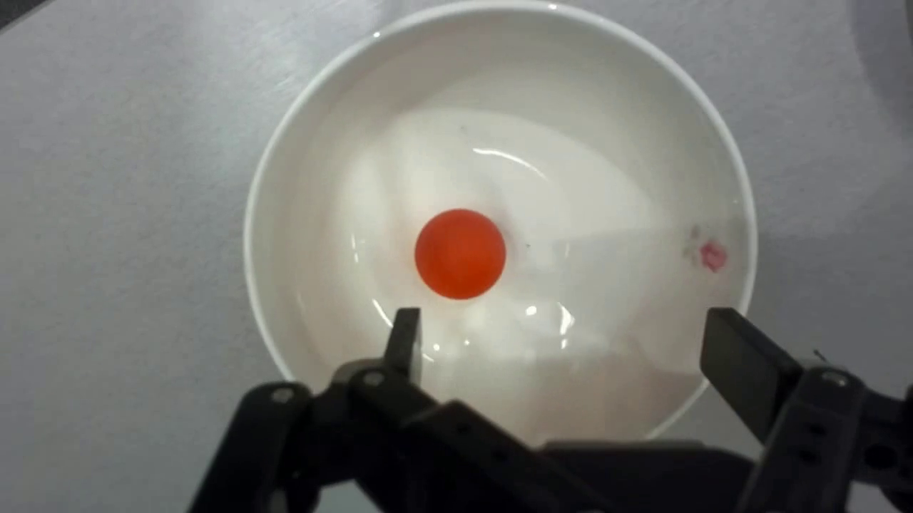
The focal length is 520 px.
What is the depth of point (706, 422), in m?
0.275
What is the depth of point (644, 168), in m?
0.211
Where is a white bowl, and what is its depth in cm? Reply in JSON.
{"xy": [505, 109], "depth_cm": 22.0}
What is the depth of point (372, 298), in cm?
24.0
